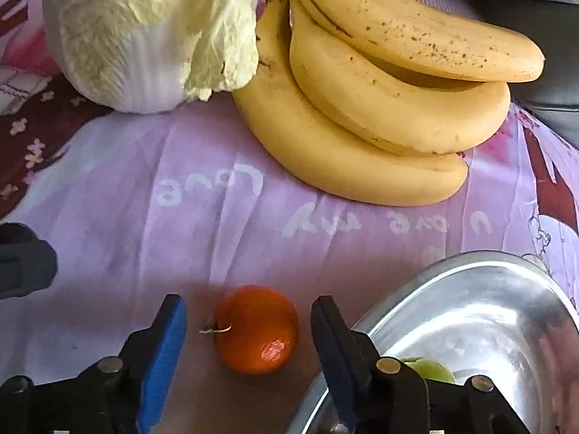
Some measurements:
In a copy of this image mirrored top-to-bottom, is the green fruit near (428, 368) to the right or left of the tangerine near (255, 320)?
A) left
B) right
B
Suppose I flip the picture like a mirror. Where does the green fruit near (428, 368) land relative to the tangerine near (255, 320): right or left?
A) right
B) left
B
